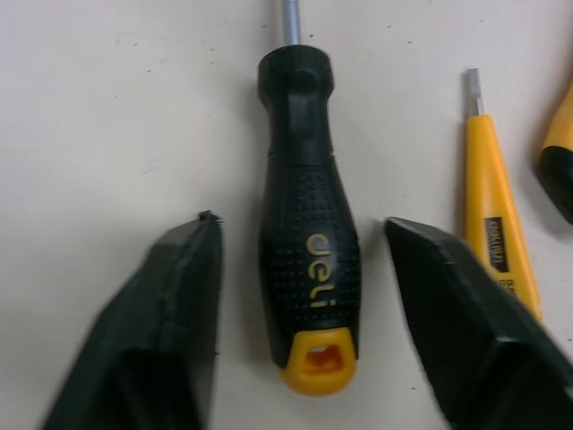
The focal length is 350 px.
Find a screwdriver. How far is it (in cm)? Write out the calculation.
Position in the image: (309, 251)
Edges: (309, 47), (309, 394)
Apparent size = 394 - 47 = 347 px
True size ≈ 9.1 cm
Distance = focal length × true size / apparent size = 350 × 9.1 / 347 = 9.2 cm
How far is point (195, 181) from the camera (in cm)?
10.5
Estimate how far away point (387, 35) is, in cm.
11.4
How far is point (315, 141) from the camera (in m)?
0.092
